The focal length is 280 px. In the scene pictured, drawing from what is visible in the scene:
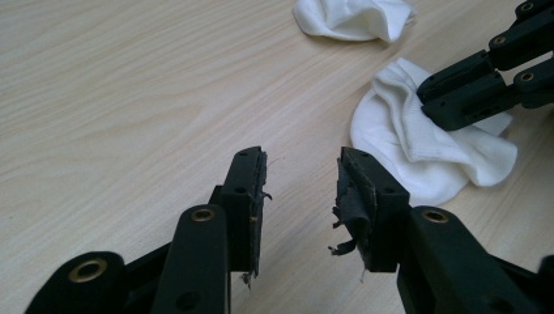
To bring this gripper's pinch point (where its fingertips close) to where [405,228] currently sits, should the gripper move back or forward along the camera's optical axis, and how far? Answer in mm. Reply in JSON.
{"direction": "back", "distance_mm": 38}

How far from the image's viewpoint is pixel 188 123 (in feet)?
0.554

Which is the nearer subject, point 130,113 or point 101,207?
point 101,207

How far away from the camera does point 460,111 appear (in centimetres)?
15.8

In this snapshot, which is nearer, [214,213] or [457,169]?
[214,213]

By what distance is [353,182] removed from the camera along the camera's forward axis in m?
0.091

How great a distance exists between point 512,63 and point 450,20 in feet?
0.398

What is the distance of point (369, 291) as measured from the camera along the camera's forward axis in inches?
5.02

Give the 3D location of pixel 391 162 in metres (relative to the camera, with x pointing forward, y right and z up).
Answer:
(0.160, 0.065, -0.003)

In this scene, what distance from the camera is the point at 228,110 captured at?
0.579 ft

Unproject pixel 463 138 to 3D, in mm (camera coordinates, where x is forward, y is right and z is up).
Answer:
(169, 111, 12)

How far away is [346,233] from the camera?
0.141m

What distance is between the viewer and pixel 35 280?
0.119m

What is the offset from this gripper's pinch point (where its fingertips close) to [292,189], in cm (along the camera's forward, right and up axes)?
(4.0, -0.2, -1.5)

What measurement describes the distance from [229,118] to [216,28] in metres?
0.092

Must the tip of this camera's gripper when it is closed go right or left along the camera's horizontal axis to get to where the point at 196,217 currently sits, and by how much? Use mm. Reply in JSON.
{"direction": "left", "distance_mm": 30}

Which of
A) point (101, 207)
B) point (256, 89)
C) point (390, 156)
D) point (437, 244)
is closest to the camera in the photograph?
point (437, 244)

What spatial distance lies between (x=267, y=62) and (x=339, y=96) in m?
0.057

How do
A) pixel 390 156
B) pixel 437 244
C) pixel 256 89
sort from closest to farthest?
pixel 437 244
pixel 390 156
pixel 256 89

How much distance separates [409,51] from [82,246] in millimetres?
250

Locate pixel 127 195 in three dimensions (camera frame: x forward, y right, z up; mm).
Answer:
(142, -75, -19)

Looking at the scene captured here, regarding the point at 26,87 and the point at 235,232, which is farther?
the point at 26,87

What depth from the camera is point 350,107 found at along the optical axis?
18.7 centimetres

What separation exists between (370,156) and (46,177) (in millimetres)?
157

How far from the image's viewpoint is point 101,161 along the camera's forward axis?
0.151 meters

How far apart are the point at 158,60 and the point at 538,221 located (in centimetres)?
25.0

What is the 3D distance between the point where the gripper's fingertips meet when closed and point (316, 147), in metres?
0.058
